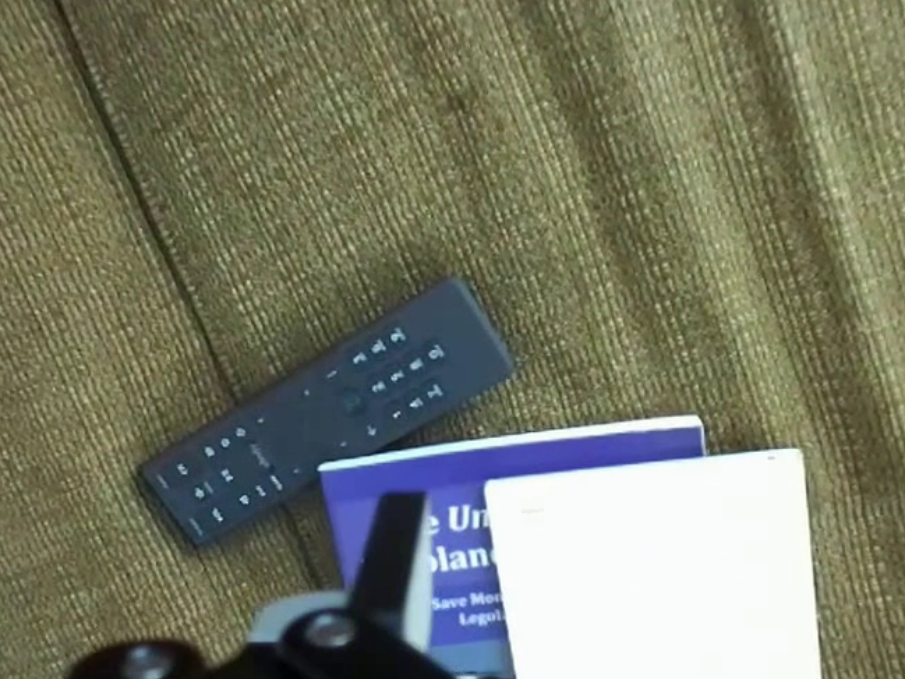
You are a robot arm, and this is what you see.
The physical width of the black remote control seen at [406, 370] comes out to 4.0 cm.
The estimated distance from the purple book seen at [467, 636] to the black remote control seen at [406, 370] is 12.0 cm.
